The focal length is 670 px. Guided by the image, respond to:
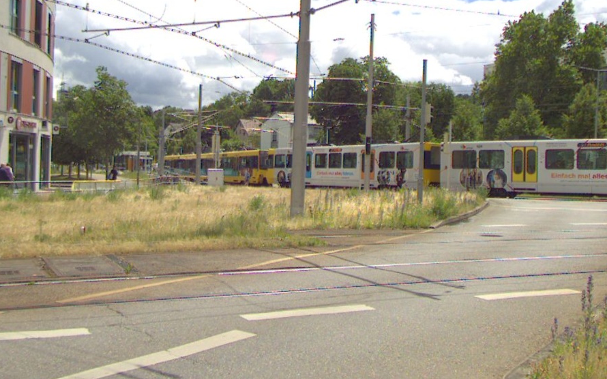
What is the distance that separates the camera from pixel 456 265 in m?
10.2

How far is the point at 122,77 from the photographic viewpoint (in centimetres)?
4521

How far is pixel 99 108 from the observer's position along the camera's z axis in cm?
4381

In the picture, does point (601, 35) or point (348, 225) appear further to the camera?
point (601, 35)

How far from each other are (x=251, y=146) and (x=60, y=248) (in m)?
52.2

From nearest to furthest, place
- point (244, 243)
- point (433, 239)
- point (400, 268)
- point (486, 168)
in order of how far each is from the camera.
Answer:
point (400, 268), point (244, 243), point (433, 239), point (486, 168)

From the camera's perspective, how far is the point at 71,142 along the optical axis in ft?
168

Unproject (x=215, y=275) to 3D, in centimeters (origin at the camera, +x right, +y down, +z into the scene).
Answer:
(-116, 107, 866)

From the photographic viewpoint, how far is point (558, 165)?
4109cm

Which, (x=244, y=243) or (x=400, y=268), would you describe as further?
(x=244, y=243)

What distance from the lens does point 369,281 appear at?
8496 millimetres

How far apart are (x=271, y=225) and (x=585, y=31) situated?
74379 millimetres

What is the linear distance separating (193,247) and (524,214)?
11.9 meters

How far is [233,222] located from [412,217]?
484 cm

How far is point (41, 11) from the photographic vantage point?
1566 inches

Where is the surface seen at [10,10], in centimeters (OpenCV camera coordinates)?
(-1585, -929, 3458)

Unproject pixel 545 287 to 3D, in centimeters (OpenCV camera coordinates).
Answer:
(289, 114, 856)

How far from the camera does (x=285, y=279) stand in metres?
8.63

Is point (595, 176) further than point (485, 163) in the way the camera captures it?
No

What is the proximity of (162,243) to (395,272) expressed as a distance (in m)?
4.27

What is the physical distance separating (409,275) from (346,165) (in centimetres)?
4206

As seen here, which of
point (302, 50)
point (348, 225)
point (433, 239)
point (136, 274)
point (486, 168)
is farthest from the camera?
point (486, 168)

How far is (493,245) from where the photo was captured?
496 inches
